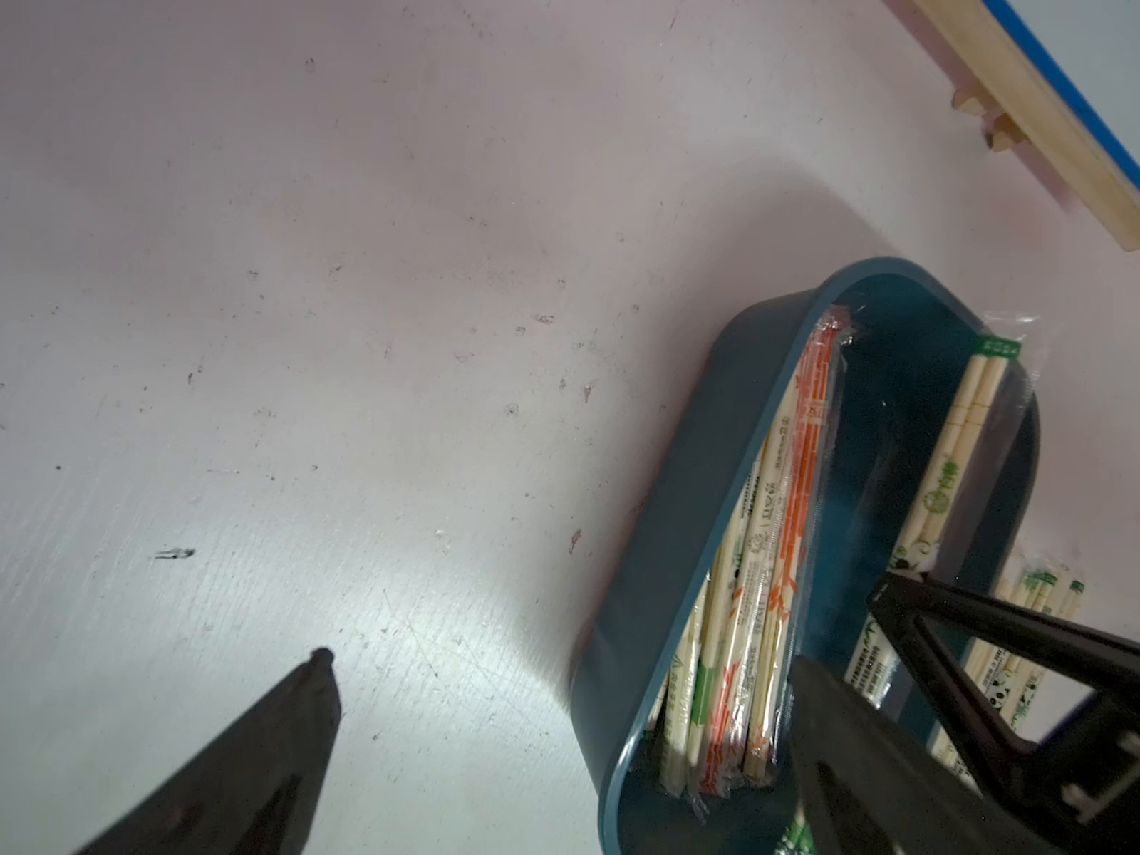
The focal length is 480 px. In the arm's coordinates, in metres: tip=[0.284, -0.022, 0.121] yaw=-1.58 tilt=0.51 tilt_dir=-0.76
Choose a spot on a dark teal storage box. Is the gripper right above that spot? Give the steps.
Dark teal storage box: pixel (908, 351)
Where the gripper would land: (461, 526)
Offset right in the picture: about 0.209 m
Offset up in the picture: about 0.066 m
Picture right, in the arm's axes = (cos(yaw), sin(yaw)) = (cos(-1.58), sin(-1.58)) = (-0.009, -1.000)
Picture up, in the arm's axes = (-sin(yaw), cos(yaw)) = (1.000, -0.009)
Move = offset right * picture right + offset up * picture up = 0.209 * (-0.009, -1.000) + 0.066 * (1.000, -0.009) = (0.064, -0.210) m
Target = tip + move = (0.284, -0.022) + (0.064, -0.210) = (0.348, -0.232) m
Distance to move = sqrt(0.064^2 + (-0.210)^2) = 0.220 m
Lined up (within 0.02 m)? 0.220 >= 0.02, so no
